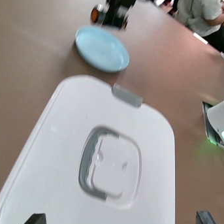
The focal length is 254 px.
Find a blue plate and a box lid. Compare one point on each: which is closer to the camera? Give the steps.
Blue plate: at (102, 48), depth: about 82.4 cm
Box lid: at (53, 158), depth: about 32.6 cm
Compare the depths: 32.6 < 82.4
Closer to the camera: box lid
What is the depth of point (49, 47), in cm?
69.4
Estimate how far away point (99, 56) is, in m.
0.791
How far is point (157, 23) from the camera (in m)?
1.240
